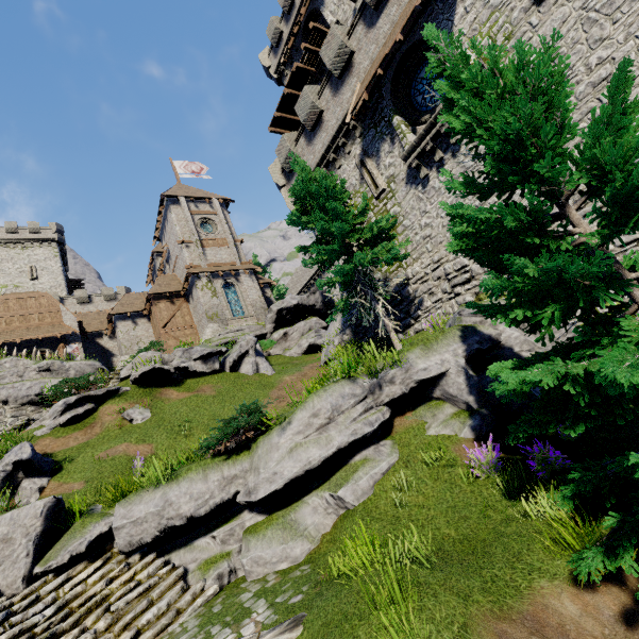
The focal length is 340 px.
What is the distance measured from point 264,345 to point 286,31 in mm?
25737

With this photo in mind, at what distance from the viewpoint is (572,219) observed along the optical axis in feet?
14.2

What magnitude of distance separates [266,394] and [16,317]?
82.2 feet

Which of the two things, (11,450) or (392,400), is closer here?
(392,400)

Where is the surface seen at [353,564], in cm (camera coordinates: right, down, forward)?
(50, 353, 491)

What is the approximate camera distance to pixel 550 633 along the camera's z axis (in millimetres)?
3364

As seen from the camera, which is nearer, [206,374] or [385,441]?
[385,441]

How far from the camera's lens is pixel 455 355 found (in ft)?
27.4

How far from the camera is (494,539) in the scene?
4694 mm

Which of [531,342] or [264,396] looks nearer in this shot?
[531,342]

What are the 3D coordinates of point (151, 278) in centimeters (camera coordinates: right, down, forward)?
(-1972, -491, 4039)

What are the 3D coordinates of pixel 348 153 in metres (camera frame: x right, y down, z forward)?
(1.51, -8.65, 17.67)

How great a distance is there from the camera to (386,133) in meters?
15.7

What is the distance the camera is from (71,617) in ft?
22.1

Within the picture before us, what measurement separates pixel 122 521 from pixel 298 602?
5.34m

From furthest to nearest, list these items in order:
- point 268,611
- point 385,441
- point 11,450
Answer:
point 11,450
point 385,441
point 268,611

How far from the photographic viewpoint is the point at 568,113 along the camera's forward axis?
4.58m

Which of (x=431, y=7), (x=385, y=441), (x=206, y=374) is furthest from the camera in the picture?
(x=206, y=374)

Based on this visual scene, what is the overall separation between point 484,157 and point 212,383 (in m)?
16.9

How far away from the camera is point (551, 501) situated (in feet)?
15.3

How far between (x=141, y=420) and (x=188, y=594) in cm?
940

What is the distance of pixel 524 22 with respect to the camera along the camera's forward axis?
10797mm

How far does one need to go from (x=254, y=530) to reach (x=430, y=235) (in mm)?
12630
